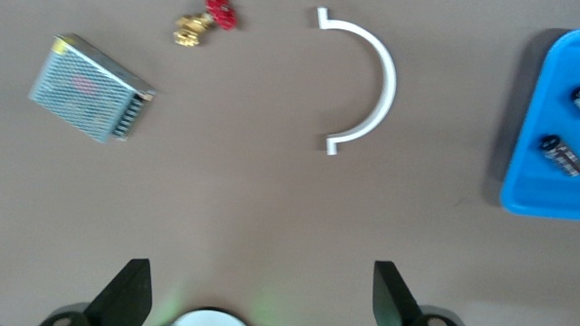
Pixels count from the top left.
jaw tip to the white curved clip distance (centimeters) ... 38.7
